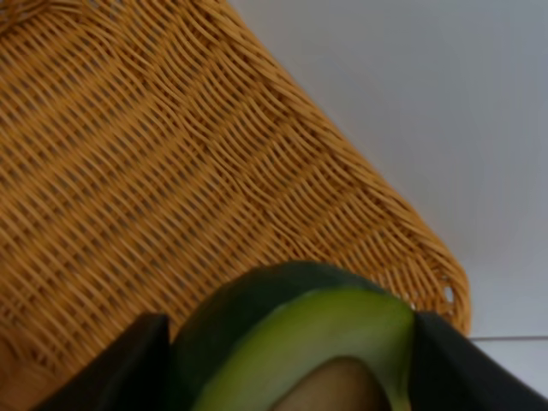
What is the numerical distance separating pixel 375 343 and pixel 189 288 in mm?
165

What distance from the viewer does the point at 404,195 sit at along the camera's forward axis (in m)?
0.272

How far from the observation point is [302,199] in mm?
276

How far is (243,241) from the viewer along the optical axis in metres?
0.281

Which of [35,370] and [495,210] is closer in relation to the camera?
[35,370]

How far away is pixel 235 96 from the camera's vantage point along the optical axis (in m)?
0.265

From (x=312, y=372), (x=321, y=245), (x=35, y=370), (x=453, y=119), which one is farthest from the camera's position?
(x=321, y=245)

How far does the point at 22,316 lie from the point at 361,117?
7.12 inches

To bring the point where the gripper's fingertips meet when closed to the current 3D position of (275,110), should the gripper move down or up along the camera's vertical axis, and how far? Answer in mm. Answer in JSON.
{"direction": "up", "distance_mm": 80}

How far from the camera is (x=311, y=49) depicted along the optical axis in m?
0.254

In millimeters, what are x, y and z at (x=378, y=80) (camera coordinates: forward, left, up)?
(247, -50, 61)

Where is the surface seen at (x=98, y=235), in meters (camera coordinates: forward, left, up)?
(0.244, 0.082, -0.012)

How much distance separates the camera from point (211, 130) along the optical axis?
0.920 feet

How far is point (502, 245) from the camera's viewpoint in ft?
0.872

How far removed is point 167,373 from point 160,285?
15.1cm

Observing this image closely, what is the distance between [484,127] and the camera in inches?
9.37

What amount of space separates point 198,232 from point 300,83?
9.2cm

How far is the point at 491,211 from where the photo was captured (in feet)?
0.847

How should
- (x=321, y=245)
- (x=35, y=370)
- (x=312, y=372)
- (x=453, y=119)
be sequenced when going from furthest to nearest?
(x=321, y=245) → (x=453, y=119) → (x=35, y=370) → (x=312, y=372)

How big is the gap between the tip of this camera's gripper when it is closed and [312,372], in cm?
2.2

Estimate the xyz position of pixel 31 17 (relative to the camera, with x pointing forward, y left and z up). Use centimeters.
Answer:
(26.2, 12.2, 9.6)

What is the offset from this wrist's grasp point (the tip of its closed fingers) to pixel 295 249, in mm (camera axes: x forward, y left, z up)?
(169, -8, 8)

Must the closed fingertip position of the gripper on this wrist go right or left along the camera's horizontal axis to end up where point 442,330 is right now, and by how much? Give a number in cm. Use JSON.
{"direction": "right", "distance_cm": 2.9}

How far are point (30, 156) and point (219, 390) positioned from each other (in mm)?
195

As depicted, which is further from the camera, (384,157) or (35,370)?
(384,157)

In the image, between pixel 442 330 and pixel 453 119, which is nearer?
pixel 442 330

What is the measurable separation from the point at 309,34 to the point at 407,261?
0.125 m
